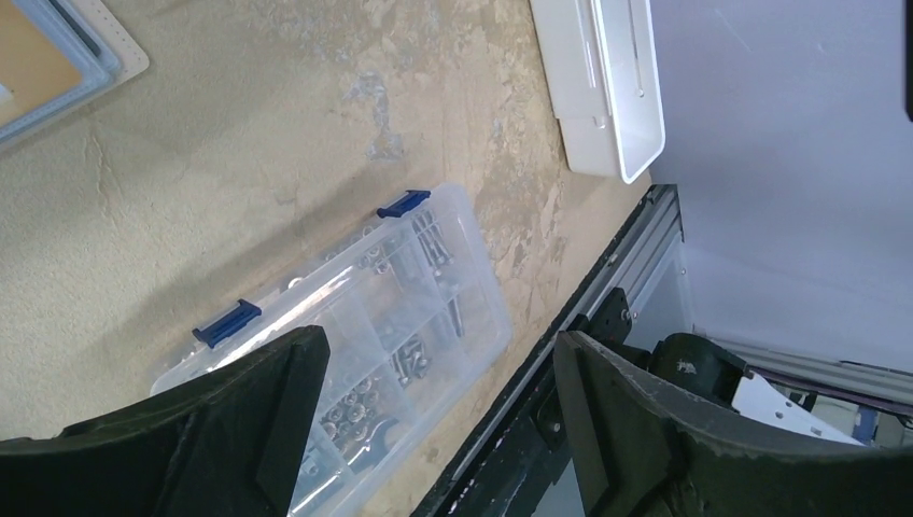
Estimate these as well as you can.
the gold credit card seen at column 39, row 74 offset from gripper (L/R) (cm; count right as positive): -14.9
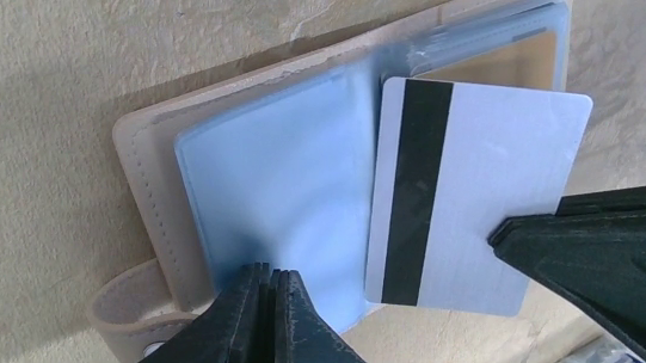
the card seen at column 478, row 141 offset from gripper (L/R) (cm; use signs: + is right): +5.9
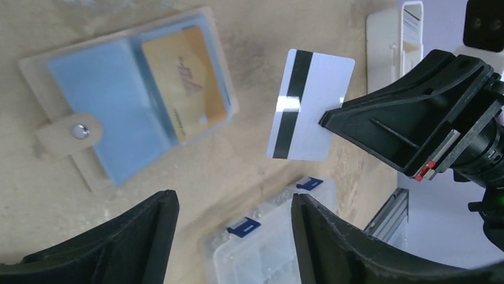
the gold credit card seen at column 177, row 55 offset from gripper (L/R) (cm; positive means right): -5.1
